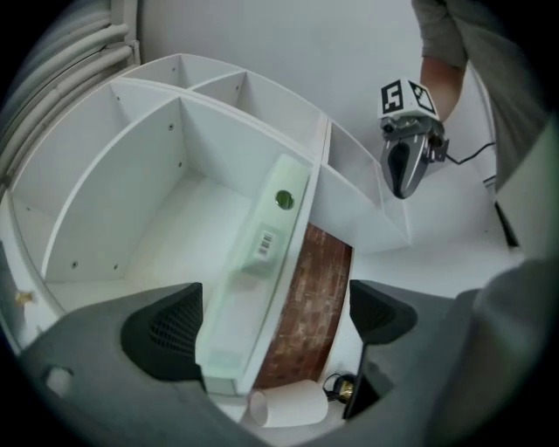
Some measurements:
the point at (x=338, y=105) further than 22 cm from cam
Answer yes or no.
yes
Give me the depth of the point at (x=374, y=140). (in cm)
54.5 cm
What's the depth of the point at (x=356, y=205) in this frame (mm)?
324 mm
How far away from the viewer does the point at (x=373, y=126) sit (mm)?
486 mm
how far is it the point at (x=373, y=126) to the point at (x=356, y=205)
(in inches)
20.6 in
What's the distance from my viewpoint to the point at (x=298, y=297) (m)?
0.448 m
